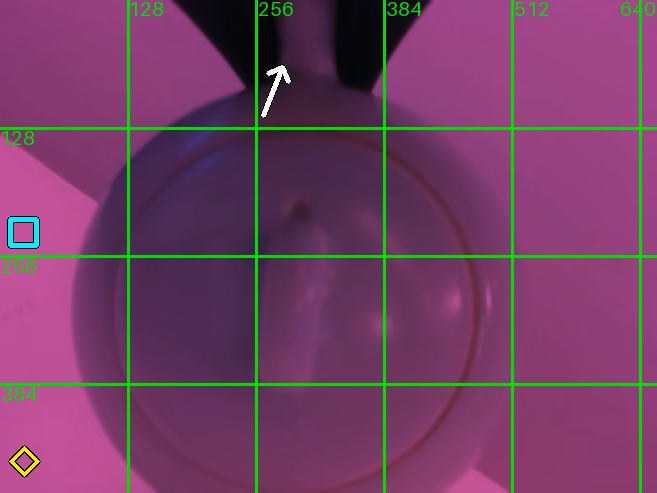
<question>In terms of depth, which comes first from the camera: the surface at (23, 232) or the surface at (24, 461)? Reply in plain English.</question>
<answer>Looks like the surface at (24, 461).</answer>
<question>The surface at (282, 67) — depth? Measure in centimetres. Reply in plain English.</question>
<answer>I'd say 10.2 cm.</answer>
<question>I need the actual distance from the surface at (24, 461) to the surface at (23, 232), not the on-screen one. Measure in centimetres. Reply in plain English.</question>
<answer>14.7 cm</answer>
